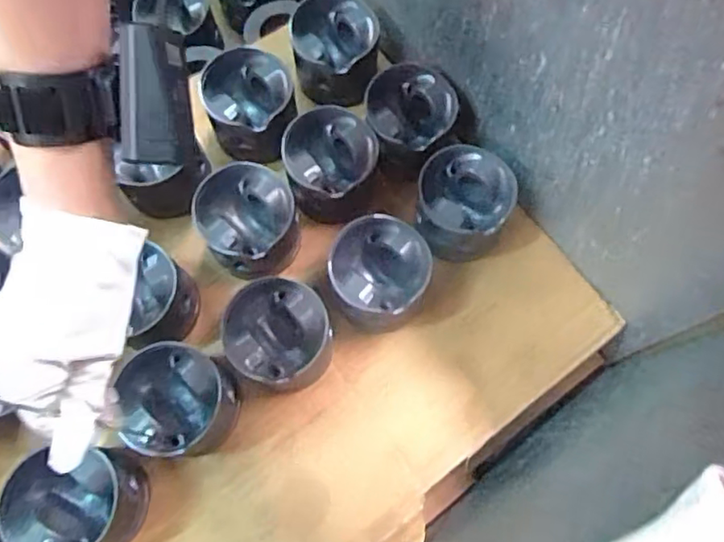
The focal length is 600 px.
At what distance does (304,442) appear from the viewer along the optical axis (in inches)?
20.92

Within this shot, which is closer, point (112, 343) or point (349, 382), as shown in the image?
point (112, 343)

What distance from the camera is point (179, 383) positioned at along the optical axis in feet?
1.73

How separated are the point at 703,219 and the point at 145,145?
363 mm

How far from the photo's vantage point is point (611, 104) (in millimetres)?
421

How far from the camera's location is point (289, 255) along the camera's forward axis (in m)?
0.59

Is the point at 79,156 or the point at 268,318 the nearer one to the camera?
the point at 79,156

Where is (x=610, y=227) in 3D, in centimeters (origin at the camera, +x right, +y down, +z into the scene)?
(21.1, -3.7, 50.6)

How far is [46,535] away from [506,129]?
0.50 m

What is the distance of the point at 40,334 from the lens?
32.7 centimetres

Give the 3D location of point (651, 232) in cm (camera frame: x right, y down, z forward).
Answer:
(22.7, -3.0, 46.7)

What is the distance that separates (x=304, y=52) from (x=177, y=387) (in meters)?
0.34

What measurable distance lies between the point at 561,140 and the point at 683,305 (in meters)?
0.17

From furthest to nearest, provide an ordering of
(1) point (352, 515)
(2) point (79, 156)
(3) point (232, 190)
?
(3) point (232, 190)
(1) point (352, 515)
(2) point (79, 156)

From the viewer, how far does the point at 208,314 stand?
1.907 feet

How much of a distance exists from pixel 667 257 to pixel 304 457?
343 millimetres

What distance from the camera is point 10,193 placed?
21.39 inches

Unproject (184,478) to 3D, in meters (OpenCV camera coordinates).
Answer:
(-0.155, 0.181, 0.529)

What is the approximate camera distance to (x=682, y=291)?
0.48m

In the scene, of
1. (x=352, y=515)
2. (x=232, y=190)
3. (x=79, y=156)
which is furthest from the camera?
(x=232, y=190)

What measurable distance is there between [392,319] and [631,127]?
27.3 centimetres

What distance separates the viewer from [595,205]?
506 mm

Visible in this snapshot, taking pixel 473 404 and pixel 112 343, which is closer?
pixel 112 343
